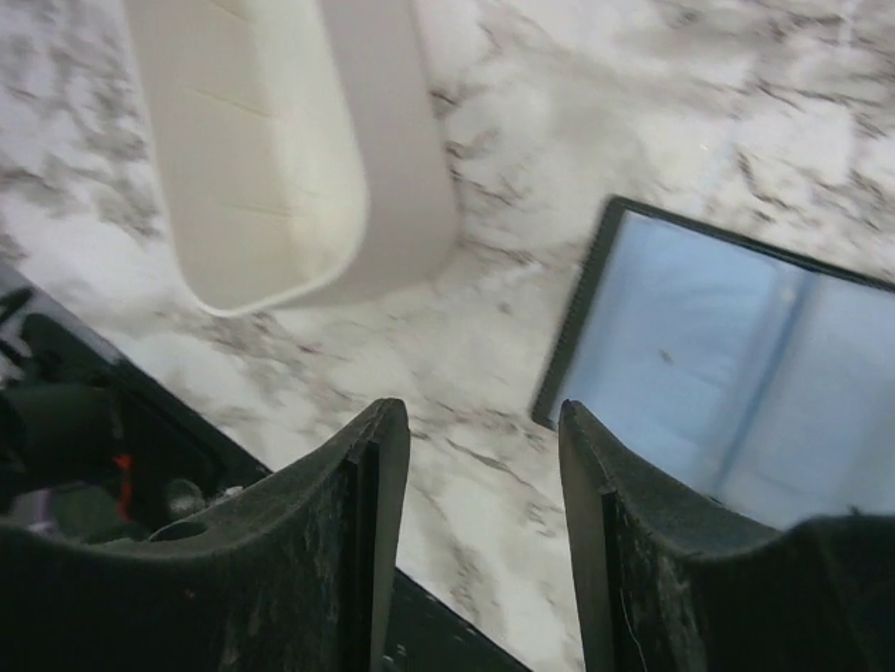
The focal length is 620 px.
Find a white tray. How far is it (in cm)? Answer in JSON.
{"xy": [310, 201], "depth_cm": 32.3}
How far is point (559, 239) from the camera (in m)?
0.269
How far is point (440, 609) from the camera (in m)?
0.305
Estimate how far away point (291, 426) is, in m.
0.336
